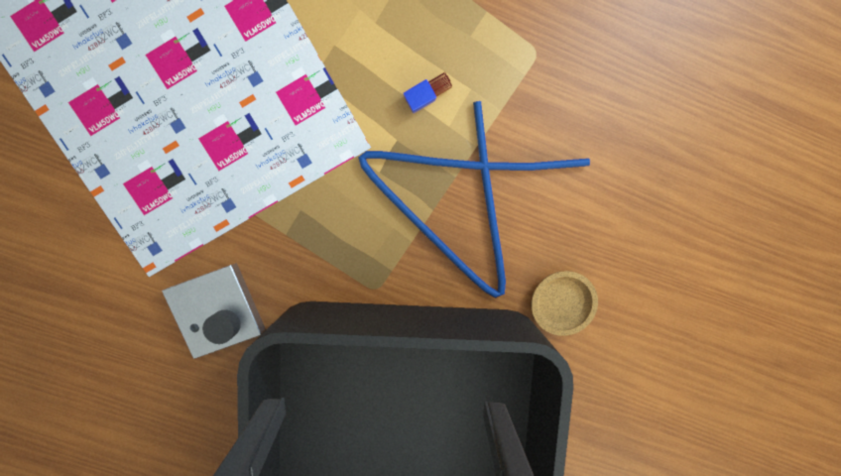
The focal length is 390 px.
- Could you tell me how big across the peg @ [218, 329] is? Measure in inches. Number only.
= 0.9
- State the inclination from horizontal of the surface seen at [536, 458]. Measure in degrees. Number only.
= 90
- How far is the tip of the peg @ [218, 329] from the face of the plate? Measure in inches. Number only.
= 0.5
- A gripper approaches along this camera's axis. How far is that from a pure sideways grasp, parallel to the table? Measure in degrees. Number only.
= 82
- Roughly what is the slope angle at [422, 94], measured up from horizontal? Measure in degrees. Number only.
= 0
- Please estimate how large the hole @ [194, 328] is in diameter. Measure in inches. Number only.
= 0.3
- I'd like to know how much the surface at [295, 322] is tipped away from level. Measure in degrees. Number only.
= 90
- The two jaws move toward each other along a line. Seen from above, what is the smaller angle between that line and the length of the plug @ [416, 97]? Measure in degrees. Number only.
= 31
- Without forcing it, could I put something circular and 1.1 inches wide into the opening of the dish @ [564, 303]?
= yes
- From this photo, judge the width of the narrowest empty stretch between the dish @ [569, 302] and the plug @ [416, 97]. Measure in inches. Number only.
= 6.5
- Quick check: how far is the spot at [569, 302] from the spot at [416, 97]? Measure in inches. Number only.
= 8.2
